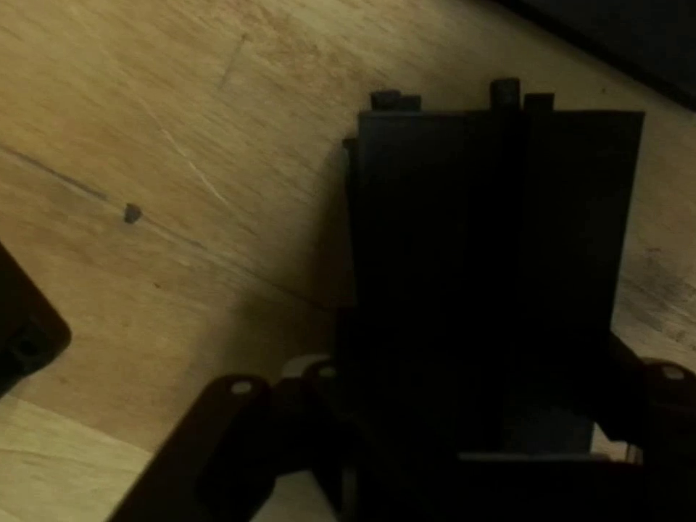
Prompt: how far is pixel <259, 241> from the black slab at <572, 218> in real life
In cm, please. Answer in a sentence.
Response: The real-world distance between the black slab at <572, 218> and pixel <259, 241> is approximately 9.2 centimeters.

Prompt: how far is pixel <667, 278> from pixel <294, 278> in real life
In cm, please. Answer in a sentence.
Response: The real-world distance between pixel <294, 278> and pixel <667, 278> is approximately 12.5 centimeters.

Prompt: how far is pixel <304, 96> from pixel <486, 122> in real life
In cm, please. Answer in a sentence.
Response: The real-world distance between pixel <486, 122> and pixel <304, 96> is approximately 5.6 centimeters.

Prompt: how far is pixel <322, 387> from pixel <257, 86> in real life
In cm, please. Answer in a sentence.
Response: The real-world distance between pixel <257, 86> and pixel <322, 387> is approximately 8.9 centimeters.

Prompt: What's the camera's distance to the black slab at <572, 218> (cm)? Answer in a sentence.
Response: From the viewpoint of this photo, the black slab at <572, 218> is 12.6 centimeters away.

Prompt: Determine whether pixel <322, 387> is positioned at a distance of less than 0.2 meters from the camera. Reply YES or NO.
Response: YES

